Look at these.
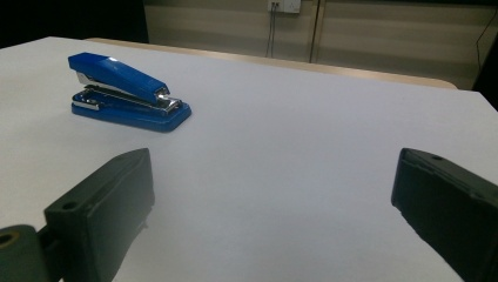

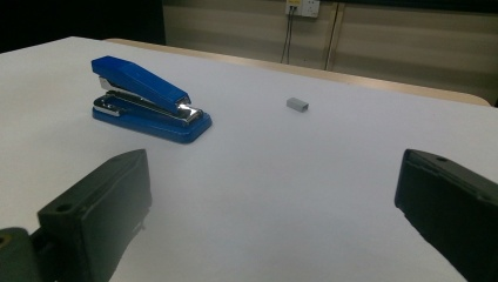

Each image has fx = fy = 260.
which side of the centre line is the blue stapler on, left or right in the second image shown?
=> Left.
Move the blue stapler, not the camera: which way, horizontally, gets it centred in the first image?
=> Right.
